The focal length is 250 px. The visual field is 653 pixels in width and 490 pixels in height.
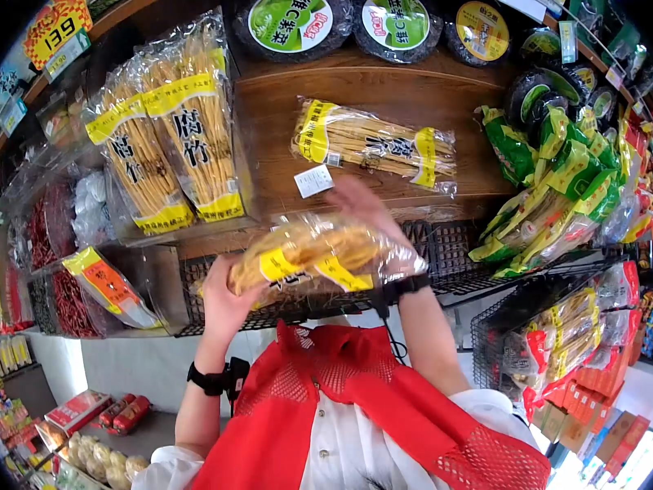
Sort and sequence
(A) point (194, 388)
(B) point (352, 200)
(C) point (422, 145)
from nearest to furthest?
(A) point (194, 388)
(B) point (352, 200)
(C) point (422, 145)

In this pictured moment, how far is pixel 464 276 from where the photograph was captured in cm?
69.6

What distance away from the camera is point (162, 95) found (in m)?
0.281

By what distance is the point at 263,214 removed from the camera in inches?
21.77

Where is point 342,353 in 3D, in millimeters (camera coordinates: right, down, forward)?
(32, 210, 457)

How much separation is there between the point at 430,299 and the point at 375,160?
0.306 meters

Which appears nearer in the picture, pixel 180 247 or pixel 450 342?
pixel 450 342

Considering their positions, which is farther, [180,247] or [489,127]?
[180,247]

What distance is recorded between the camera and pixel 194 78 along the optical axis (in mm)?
273

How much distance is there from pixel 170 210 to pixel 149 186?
74mm

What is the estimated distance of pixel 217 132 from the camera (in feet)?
1.175

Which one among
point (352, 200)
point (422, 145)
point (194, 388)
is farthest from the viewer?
point (422, 145)

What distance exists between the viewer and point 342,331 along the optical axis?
1.751ft

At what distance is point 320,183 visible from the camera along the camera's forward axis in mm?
538

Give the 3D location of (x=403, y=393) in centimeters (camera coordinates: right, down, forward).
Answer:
(9.4, 18.0, 25.8)

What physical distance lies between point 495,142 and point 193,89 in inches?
26.37

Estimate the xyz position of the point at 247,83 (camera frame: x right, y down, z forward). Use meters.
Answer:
(-0.155, -0.318, 0.402)

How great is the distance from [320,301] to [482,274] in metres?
0.533

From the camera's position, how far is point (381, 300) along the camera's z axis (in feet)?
1.201

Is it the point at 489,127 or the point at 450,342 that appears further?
the point at 489,127

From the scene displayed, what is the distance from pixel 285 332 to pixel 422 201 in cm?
51.3

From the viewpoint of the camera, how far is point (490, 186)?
57.2 cm

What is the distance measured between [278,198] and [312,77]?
0.273 m
